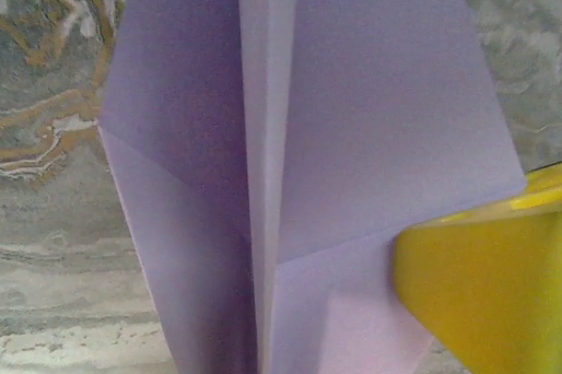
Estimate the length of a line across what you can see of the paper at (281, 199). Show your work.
True size ≈ 8.4 cm
Edge pixels: (121, 199), (493, 199)
Size in the image = 493 - 121 = 372 px
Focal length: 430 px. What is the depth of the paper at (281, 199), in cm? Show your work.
Depth = focal length × true size / size in the image = 430 × 8.4 / 372 = 9.7 cm
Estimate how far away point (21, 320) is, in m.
0.101
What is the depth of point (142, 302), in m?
0.109
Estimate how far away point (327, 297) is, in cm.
9.9
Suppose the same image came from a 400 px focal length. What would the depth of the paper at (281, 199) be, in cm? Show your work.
Depth = focal length × true size / size in the image = 400 × 8.4 / 372 = 9.0 cm
